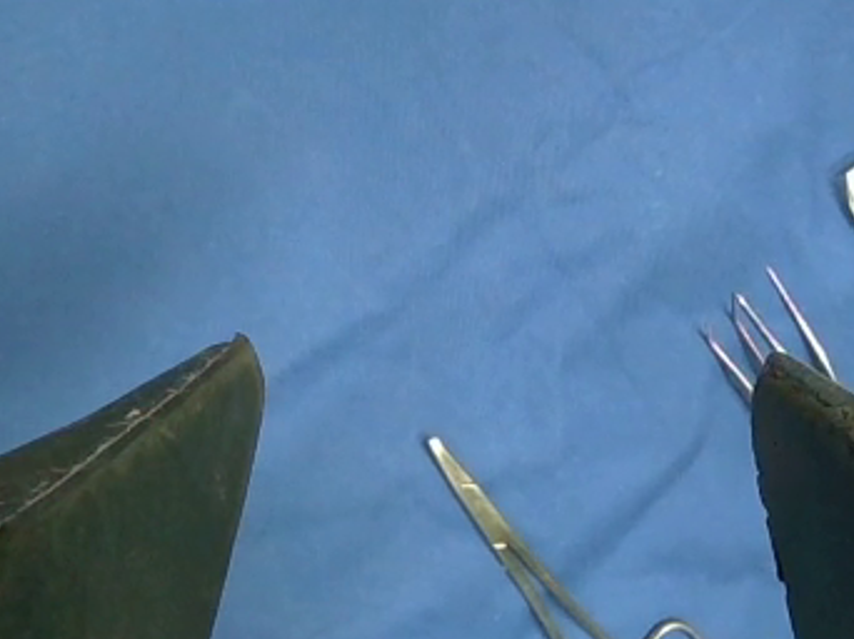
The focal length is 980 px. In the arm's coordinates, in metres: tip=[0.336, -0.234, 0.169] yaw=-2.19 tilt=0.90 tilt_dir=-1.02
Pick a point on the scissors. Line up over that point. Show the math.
Scissors: at (515, 555)
Spot straight below the gripper: (286, 285)
Error right in the image: about 0.072 m
Error up in the image: about -0.091 m
Image right, in the arm's axes = (cos(yaw), sin(yaw)) = (cos(-2.19), sin(-2.19)) = (-0.580, -0.814)
Image up, in the arm's axes = (-sin(yaw), cos(yaw)) = (0.814, -0.580)
Move = error right * image right + error up * image up = 0.072 * (-0.580, -0.814) + (-0.091) * (0.814, -0.580) = (-0.116, -0.006) m
New position = tip + move = (0.336, -0.234) + (-0.116, -0.006) = (0.220, -0.240) m
Length of the move = sqrt((-0.116)^2 + (-0.006)^2) = 0.116 m
Lined up before the move (within 0.02 m)? 0.116 >= 0.02, so no
